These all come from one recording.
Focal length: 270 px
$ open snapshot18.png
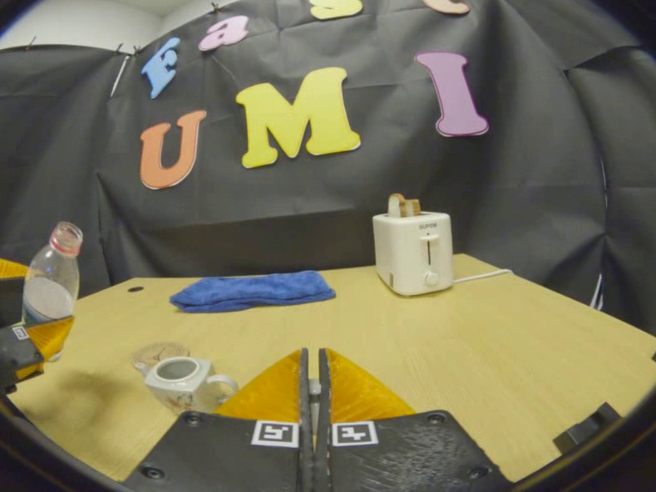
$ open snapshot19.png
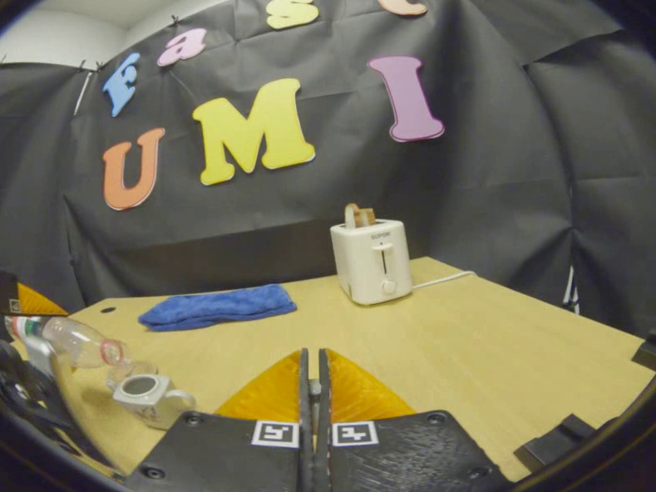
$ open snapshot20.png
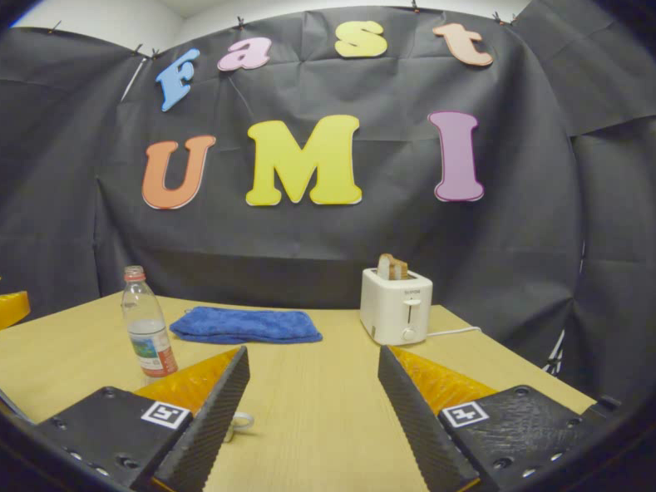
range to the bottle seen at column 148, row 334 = 28.0 centimeters
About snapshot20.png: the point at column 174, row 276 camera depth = 83.4 centimeters
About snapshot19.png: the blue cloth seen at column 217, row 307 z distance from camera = 53.2 centimeters
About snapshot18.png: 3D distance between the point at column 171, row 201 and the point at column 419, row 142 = 81.6 centimeters
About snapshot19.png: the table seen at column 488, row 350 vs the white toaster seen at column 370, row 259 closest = the table
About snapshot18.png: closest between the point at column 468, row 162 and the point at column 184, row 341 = the point at column 184, row 341
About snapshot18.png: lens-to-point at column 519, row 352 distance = 23.4 centimeters
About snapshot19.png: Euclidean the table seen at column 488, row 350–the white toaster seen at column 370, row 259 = 27.7 centimeters
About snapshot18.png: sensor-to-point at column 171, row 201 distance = 79.7 centimeters
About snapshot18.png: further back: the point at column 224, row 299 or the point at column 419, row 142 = the point at column 419, row 142
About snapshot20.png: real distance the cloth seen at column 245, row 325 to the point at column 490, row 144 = 88.4 centimeters
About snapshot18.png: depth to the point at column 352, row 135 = 67.4 centimeters
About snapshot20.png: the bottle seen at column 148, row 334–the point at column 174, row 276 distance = 63.5 centimeters
